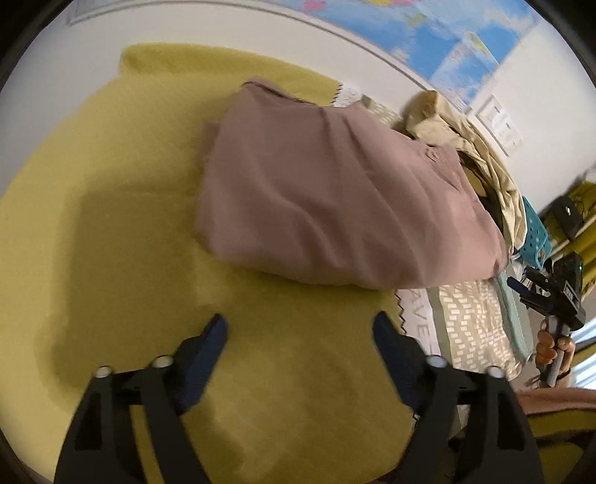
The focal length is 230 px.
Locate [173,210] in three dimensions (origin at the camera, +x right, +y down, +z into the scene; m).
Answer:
(-0.085, -0.031, 0.138)

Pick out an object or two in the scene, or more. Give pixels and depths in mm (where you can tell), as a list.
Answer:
- yellow-green cloth [111,222]: 115 mm
- teal perforated basket [534,238]
- dusty-pink garment [335,209]: 152 mm

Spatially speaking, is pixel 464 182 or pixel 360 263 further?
pixel 464 182

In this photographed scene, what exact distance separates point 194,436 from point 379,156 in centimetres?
24.9

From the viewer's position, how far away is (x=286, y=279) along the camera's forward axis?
0.485 ft

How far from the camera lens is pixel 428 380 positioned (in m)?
0.07

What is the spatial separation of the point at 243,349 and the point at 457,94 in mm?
602

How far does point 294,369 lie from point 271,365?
0.045ft

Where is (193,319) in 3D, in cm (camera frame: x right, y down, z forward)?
(-5.7, 3.4, 11.3)

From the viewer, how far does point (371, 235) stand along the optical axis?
0.508ft

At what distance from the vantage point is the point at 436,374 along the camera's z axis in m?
0.06

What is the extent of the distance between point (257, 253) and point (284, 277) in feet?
0.09

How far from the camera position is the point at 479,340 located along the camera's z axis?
207 millimetres

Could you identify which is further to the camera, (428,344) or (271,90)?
(271,90)

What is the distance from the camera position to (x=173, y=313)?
0.11 m

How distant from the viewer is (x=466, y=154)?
37.2 cm

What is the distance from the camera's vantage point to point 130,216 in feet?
0.40

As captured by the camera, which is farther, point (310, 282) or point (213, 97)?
point (213, 97)
